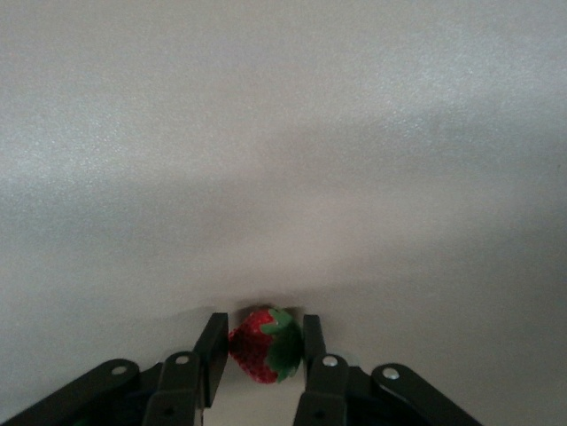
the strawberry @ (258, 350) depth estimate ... 14.2 centimeters
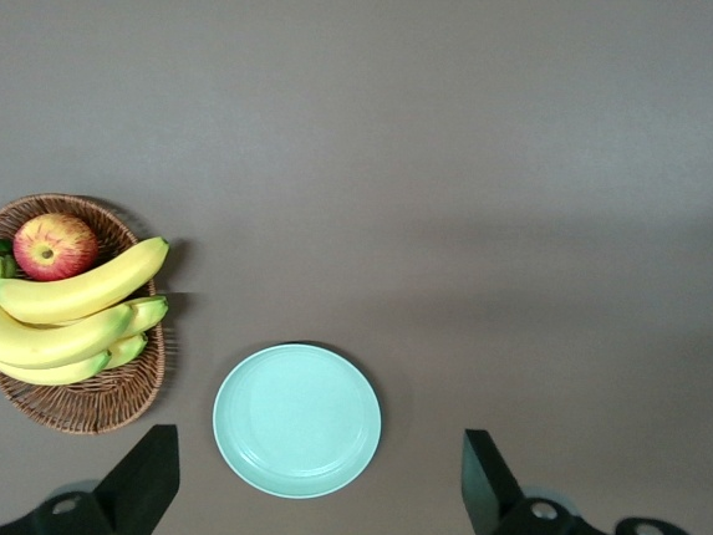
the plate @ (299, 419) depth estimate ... 58.7 centimeters
